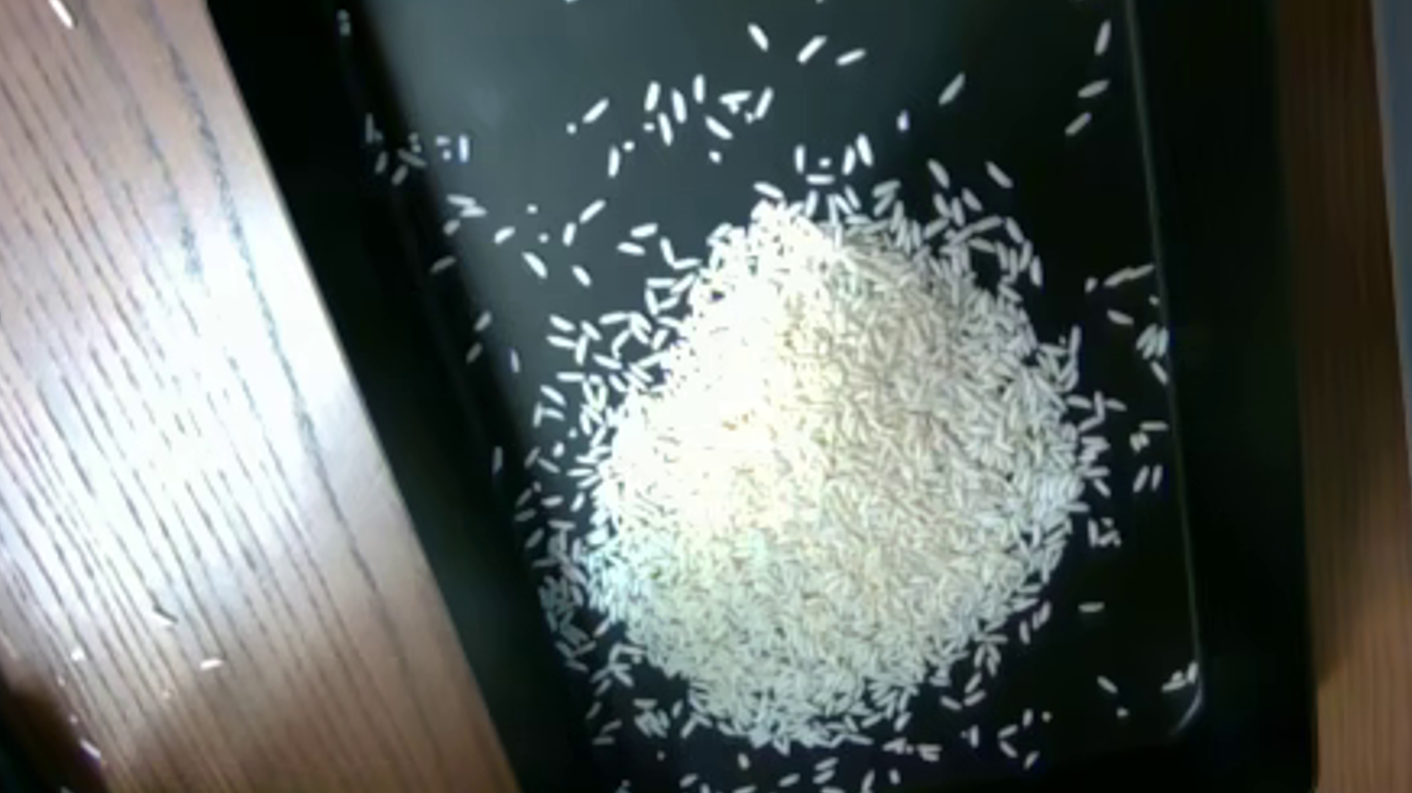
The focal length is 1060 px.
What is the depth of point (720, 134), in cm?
23.3
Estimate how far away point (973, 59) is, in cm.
22.6
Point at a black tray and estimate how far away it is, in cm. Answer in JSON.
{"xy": [416, 33], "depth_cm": 22.6}
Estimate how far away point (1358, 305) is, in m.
0.247
